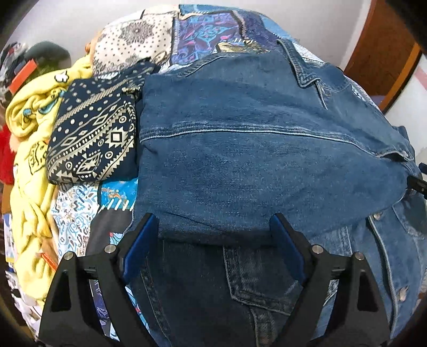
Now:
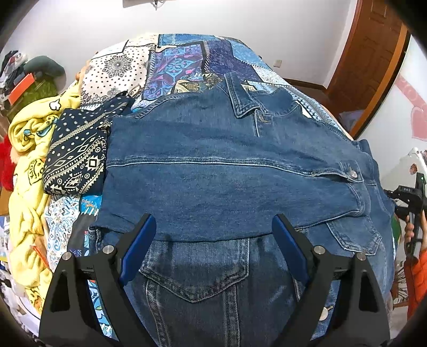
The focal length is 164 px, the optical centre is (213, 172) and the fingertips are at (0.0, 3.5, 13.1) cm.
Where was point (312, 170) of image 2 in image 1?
[376, 150]
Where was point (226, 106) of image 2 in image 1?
[288, 73]
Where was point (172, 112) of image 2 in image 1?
[229, 71]
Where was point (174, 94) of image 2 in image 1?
[227, 53]
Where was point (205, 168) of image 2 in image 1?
[296, 140]
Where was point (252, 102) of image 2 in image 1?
[313, 72]
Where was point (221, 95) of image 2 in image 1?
[282, 60]
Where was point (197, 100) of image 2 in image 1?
[258, 61]
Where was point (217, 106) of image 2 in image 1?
[279, 71]
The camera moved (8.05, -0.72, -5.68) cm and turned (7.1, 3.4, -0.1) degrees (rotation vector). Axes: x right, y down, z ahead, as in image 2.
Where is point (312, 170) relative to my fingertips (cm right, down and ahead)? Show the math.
Match in image 1: (376, 150)
Lens distortion: too large to triangulate
Depth ≈ 22.2 cm
Right of the camera ≈ 15.3 cm
Down from the camera ≈ -0.3 cm
Offset = (right, down, depth) - fingertips = (15.3, -0.3, 22.2) - (0.0, 3.5, 13.1) = (15.3, -3.8, 9.1) cm
Between the fingers? no
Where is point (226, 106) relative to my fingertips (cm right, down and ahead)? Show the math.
Match in image 1: (288, 73)
Lens distortion: too large to triangulate
Depth ≈ 28.2 cm
Right of the camera ≈ 2.4 cm
Down from the camera ≈ -12.0 cm
Offset = (right, down, depth) - fingertips = (2.4, -12.0, 28.2) - (0.0, 3.5, 13.1) = (2.4, -15.5, 15.1) cm
Between the fingers? no
